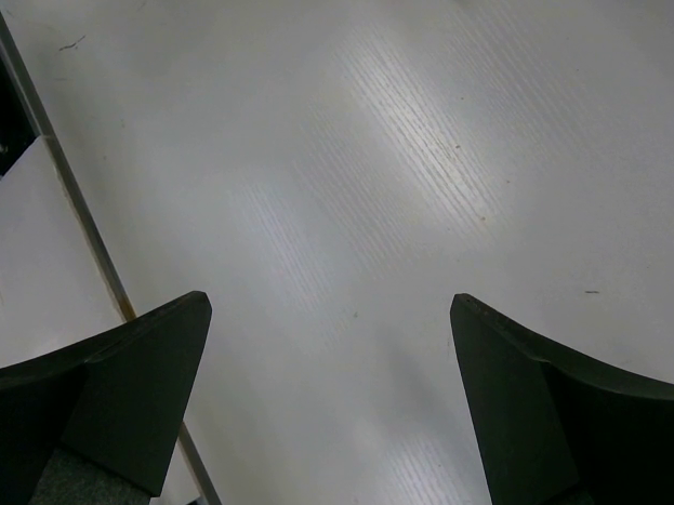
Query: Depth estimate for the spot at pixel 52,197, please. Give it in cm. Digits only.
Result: 45.4
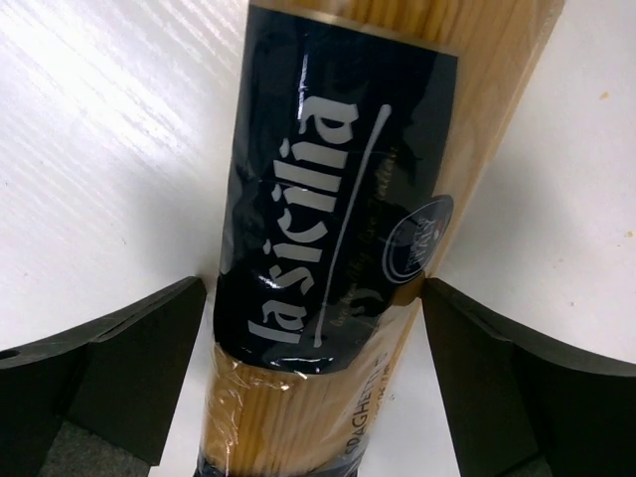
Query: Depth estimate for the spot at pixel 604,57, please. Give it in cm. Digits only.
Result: 11.3
